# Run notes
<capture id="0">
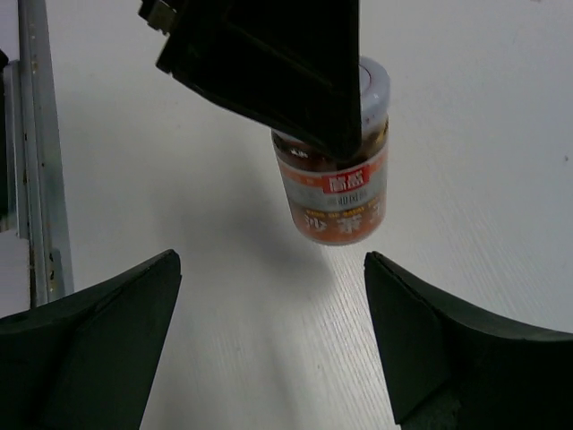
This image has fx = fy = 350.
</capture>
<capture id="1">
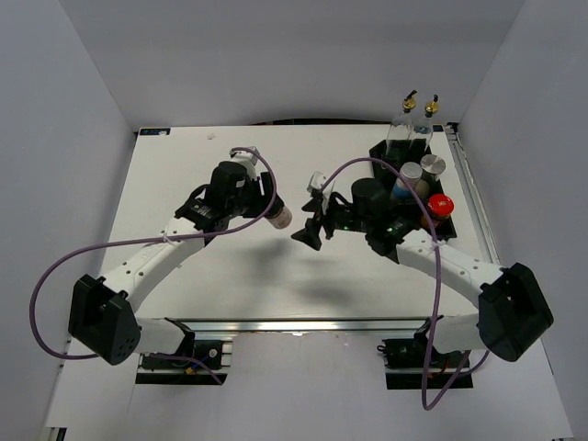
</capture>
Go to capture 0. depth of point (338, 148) 15.1 cm
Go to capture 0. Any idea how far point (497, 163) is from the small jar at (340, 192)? 28.6 cm
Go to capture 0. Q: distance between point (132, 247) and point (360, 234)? 23.7 cm
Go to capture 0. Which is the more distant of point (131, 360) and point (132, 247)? point (132, 247)
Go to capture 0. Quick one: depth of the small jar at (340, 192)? 18.3 cm
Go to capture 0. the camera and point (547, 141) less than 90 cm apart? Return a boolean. true
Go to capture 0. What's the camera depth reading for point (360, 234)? 21.6 cm
